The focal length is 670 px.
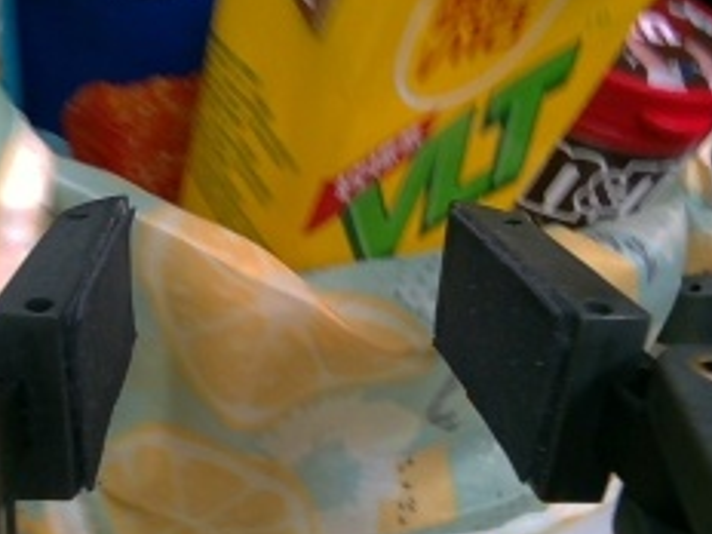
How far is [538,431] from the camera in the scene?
0.085 meters

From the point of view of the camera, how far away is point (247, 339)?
12.2 cm

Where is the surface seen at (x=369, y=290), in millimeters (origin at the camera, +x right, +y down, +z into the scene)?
(2, 4, 133)

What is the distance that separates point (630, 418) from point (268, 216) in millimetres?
68

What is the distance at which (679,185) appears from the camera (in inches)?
6.98

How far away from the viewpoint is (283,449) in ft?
0.472

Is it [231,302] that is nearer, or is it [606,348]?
[606,348]

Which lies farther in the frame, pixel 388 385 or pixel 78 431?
pixel 388 385

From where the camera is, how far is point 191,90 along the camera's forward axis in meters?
0.147

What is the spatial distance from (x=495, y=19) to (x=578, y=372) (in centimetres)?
5.6

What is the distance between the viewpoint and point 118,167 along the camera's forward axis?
0.518 feet

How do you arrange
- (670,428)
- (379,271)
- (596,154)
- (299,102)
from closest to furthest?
(670,428) < (299,102) < (379,271) < (596,154)

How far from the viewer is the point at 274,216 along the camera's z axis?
121 millimetres

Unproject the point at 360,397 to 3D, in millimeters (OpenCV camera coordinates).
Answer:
(0, 27, 140)

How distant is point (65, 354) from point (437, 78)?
2.80 inches

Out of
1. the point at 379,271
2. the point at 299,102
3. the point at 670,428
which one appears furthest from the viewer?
the point at 379,271

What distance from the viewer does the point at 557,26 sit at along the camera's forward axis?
11.8 centimetres

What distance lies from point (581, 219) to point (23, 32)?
0.445 ft

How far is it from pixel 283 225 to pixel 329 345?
0.085 ft

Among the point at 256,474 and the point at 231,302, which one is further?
the point at 256,474

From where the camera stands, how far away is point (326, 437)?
145 mm

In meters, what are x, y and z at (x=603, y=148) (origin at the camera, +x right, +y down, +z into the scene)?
(0.053, -0.026, 0.156)

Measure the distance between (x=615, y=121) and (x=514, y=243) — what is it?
0.068 m
